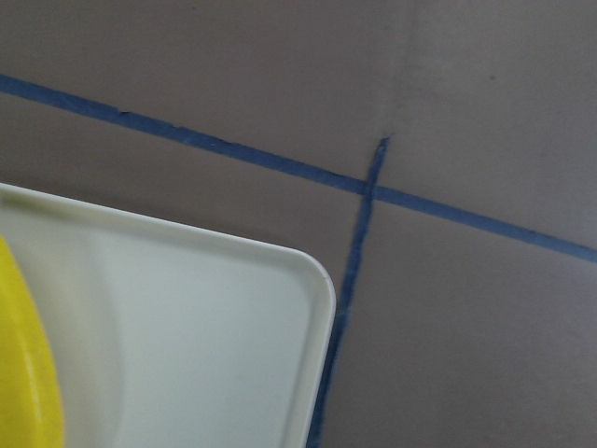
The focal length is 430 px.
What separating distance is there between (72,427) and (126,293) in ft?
0.260

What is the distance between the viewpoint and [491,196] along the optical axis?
1.144 feet

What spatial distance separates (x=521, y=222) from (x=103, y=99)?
325 millimetres

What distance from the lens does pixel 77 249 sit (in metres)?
0.252

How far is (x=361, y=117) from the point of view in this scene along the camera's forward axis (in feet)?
1.044

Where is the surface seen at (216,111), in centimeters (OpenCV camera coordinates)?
(-5.4, -7.6, 28.6)

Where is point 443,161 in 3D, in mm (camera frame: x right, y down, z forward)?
(112, -51, 337)

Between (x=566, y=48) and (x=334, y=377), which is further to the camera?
(x=566, y=48)

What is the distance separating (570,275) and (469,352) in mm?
120

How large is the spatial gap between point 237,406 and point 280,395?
1.11 inches

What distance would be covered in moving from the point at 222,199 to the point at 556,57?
32.3cm

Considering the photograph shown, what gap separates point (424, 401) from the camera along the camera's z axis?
1.044 feet

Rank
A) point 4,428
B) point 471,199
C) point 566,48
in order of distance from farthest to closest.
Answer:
1. point 566,48
2. point 471,199
3. point 4,428

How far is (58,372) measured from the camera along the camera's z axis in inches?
9.58

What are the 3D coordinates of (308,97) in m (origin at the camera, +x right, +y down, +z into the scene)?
(0.007, -0.091, 0.307)

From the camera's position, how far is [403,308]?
0.318 metres

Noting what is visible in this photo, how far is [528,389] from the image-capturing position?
0.348 metres

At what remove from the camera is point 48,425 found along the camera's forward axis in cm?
22.3

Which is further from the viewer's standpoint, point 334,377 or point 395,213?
point 395,213

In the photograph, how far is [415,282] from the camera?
12.70 inches

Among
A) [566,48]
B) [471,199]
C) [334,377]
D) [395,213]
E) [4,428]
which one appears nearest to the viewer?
[4,428]

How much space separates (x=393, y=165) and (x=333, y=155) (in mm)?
48

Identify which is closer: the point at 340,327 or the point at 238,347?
the point at 238,347
